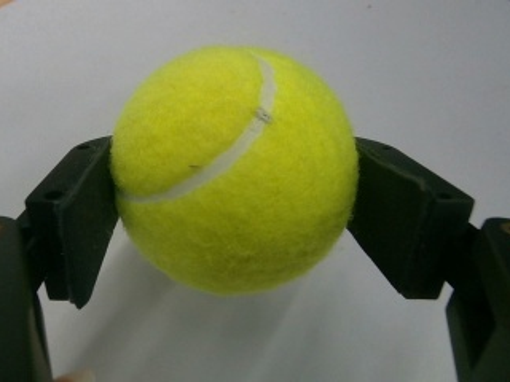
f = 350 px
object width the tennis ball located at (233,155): 2.6 inches
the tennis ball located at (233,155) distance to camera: 3.1 inches
